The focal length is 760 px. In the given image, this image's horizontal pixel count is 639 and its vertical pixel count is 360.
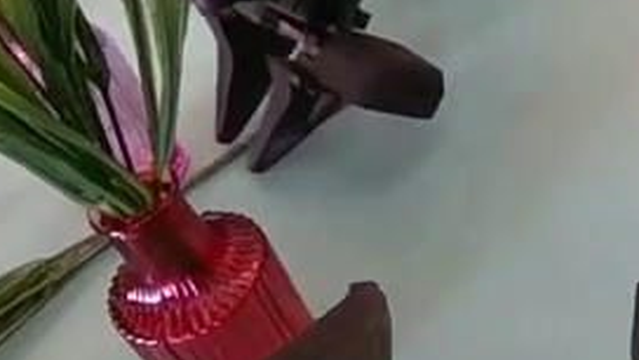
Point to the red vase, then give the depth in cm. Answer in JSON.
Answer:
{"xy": [196, 295], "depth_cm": 26.4}

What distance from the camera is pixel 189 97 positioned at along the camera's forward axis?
512mm

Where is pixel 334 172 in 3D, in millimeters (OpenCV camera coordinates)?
(10, -4, 416)

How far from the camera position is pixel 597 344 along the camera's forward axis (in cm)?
29.4

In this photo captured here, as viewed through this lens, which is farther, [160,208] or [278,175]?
[278,175]

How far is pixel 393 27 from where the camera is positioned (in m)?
0.499

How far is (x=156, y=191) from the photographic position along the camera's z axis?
0.253 m

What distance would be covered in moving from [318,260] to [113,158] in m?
0.155

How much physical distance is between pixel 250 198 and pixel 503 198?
0.458 feet

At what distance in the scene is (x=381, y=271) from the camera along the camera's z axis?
35.8 centimetres

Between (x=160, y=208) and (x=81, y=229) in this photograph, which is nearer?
(x=160, y=208)

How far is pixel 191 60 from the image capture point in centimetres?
54.5

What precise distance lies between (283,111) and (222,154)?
6.4 centimetres

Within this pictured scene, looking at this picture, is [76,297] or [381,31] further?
[381,31]

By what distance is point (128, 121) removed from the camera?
0.244 m

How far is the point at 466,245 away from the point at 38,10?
215 millimetres

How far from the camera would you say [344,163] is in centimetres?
42.0

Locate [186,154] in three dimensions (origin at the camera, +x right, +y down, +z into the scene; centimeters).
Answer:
(-7.6, -1.5, 46.9)
